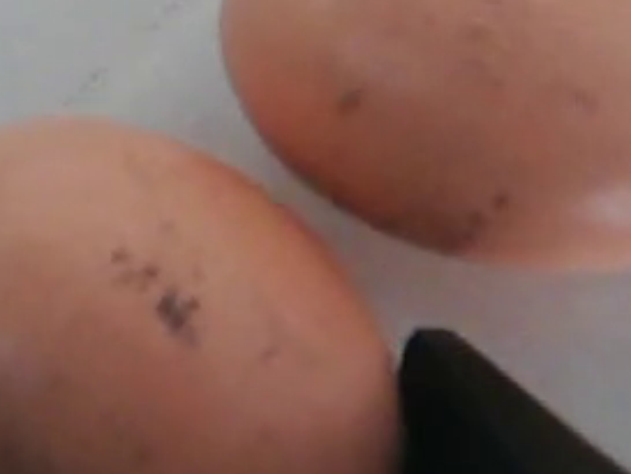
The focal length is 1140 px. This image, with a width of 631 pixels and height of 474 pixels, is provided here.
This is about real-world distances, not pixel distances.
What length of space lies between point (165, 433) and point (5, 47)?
0.256 ft

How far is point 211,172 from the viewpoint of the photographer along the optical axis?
11.0cm

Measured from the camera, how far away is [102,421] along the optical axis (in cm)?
9.5

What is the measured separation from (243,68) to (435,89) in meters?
0.023

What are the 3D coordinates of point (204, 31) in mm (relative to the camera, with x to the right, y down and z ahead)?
(-15, -28, 151)

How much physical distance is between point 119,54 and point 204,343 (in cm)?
6.6

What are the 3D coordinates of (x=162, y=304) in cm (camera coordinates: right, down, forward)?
(-1.3, 0.6, 9.8)

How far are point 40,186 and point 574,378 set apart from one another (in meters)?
0.066

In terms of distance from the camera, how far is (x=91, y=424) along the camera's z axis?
0.096 metres

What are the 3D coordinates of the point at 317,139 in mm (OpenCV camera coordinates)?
(0, -10, 118)

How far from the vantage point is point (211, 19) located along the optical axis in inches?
5.96

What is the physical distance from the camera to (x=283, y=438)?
0.098 m

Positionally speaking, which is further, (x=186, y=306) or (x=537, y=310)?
(x=537, y=310)

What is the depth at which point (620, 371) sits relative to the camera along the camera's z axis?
0.445 feet

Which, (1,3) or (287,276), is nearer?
(287,276)

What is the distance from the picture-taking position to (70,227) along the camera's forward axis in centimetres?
10.0

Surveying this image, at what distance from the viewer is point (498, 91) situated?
0.110m

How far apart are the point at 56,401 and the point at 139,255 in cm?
1.4

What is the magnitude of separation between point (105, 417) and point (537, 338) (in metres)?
0.060

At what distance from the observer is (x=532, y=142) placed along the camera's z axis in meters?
0.110
